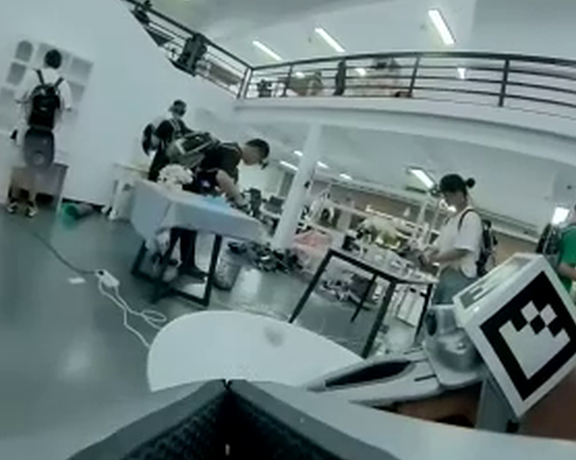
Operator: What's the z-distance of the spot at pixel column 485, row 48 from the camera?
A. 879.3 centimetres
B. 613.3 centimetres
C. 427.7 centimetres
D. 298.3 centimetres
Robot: C
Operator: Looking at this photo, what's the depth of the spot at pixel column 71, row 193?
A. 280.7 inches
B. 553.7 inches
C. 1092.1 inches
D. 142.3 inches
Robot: D
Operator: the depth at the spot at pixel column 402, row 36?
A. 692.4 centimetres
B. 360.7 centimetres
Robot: A
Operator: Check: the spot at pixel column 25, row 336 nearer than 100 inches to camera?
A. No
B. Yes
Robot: B
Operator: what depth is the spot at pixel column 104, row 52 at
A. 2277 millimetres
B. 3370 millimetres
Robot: B
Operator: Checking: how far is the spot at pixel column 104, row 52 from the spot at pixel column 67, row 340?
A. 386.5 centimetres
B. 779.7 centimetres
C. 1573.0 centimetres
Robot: A
